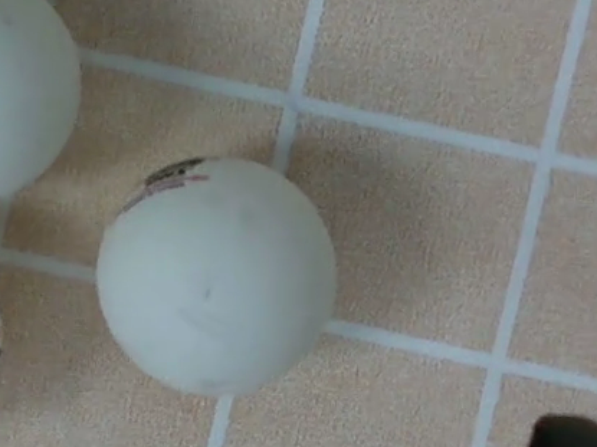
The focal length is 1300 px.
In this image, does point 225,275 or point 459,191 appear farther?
point 459,191

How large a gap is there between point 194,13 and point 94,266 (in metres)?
0.05

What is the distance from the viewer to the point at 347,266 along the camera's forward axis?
244 millimetres

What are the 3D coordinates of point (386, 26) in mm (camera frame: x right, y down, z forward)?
(16, -36, 241)

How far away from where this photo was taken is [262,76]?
0.784 feet

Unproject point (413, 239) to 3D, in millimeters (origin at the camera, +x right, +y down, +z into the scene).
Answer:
(21, 3, 245)

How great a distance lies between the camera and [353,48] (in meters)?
0.24

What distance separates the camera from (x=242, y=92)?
239 mm

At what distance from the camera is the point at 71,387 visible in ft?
0.79

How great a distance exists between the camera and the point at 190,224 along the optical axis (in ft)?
0.67

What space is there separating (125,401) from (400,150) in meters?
0.07

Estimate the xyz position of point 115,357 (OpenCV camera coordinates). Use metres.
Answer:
(-0.034, 0.025, 0.241)

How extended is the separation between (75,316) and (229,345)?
0.05 meters

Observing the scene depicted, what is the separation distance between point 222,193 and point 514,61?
0.226 feet

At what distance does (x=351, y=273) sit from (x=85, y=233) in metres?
0.05

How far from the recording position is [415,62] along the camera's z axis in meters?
0.24

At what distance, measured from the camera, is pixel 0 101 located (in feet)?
0.65

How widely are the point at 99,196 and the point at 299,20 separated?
0.05m

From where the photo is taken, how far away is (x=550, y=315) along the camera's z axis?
9.81 inches
